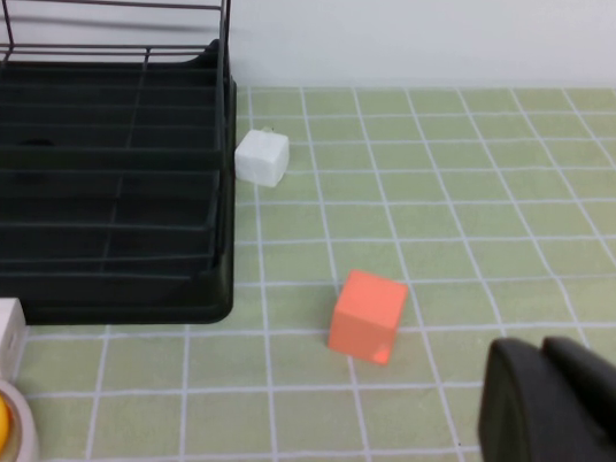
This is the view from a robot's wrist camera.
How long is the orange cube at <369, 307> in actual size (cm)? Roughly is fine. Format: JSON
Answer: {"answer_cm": 5}
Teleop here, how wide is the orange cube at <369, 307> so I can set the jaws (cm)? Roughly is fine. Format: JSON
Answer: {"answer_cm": 4}
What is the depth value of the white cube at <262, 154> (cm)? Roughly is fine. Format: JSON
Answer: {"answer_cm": 52}
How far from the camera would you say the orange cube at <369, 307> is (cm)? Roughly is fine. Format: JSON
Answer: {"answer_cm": 39}
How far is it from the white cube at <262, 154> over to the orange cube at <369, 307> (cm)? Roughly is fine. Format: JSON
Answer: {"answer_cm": 17}
